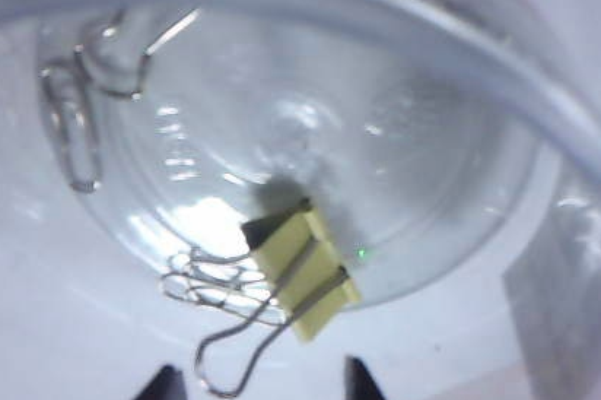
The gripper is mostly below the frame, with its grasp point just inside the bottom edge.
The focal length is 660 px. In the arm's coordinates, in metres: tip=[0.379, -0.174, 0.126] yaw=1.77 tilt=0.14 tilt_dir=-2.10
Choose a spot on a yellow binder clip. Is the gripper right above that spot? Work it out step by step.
Yellow binder clip: pixel (302, 269)
Going straight down, the gripper lands at: (308, 215)
Error right in the picture: about -0.001 m
Error up in the picture: about -0.013 m
Picture right, in the arm's axes = (cos(yaw), sin(yaw)) = (cos(1.77), sin(1.77)) = (-0.198, 0.980)
Picture up, in the arm's axes = (-sin(yaw), cos(yaw)) = (-0.980, -0.198)
Move = error right * picture right + error up * picture up = -0.001 * (-0.198, 0.980) + (-0.013) * (-0.980, -0.198) = (0.013, 0.002) m
Target = tip + move = (0.379, -0.174) + (0.013, 0.002) = (0.392, -0.172) m
Distance to move = sqrt(0.013^2 + 0.002^2) = 0.013 m
Lined up (within 0.02 m)? 0.013 < 0.02, so yes
